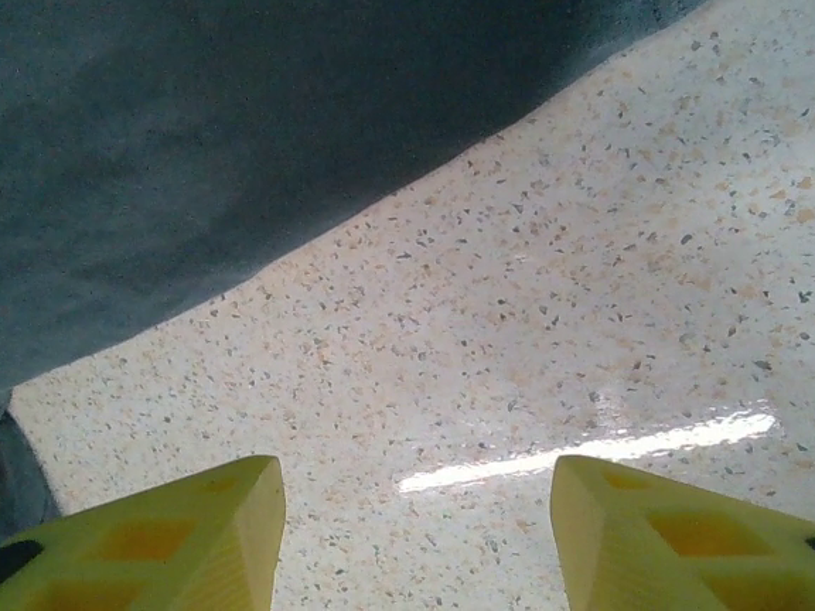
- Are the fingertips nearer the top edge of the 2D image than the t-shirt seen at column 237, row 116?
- no
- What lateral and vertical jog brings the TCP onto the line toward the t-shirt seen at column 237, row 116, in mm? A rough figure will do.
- 64 mm left and 36 mm up
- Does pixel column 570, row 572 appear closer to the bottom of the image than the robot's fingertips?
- yes
